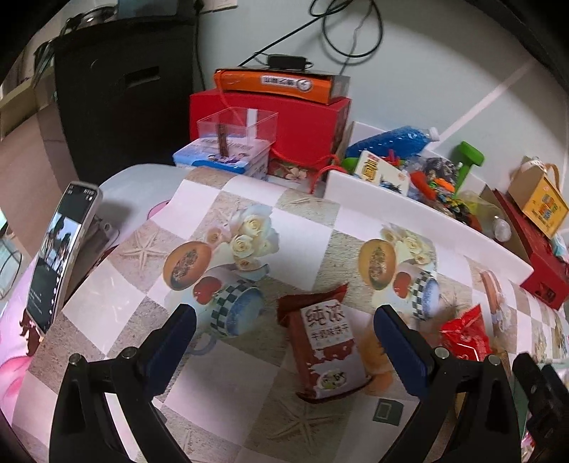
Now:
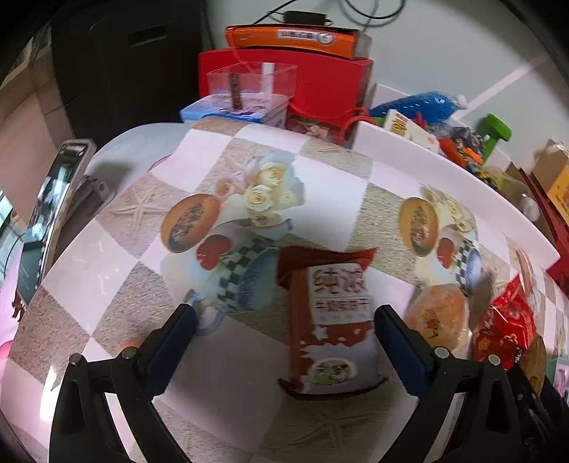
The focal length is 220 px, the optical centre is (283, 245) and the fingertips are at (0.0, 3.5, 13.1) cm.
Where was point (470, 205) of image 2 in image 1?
[432, 238]
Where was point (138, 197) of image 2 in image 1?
[142, 242]
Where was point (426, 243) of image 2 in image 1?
[383, 278]
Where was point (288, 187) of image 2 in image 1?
[266, 237]
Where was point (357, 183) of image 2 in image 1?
[323, 231]
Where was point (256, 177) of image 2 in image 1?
[240, 228]
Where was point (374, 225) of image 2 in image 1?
[336, 267]
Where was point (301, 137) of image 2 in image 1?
[277, 189]
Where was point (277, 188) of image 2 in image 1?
[256, 238]
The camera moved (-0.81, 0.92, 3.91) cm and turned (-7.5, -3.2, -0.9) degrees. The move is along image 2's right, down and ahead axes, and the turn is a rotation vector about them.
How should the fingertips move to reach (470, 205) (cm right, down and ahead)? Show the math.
In image 1: (432, 238)
Lens distortion: too large to triangulate
Depth by eye ~ 18.0 cm
Right of the camera ~ 21.4 cm
Down from the camera ~ -4.5 cm
Offset = (right, down, depth) - fingertips = (21.4, -4.5, 18.0) - (0.0, 3.5, 13.1) = (21.4, -8.0, 4.9) cm
Would the fingertips close on that exact spot? no
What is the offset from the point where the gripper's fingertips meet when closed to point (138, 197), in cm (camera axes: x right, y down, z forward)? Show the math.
In image 1: (142, 242)
Lens distortion: large, but it mostly cancels out here
Corrected for the turn = (142, 242) rotated by (7.5, 3.2, 0.9) degrees = (158, 211)
Shift in x = 158 - 138 = 20 px
Pixels from centre = 158 - 283 = -125 px
Depth = (focal length * move right - pixels from centre * move ahead) / shift = (220 * (-0.81) - (-125) * 3.91) / 20 = (-178.2 - (-488.75)) / 20 = 310.55 / 20 = 15.5 cm
Right of the camera ~ -12.4 cm
Down from the camera ~ -4.1 cm
Offset = (right, down, depth) - fingertips = (-12.4, -4.1, 15.5) - (0.0, 3.5, 13.1) = (-12.4, -7.6, 2.4) cm
Would the fingertips close on that exact spot? no
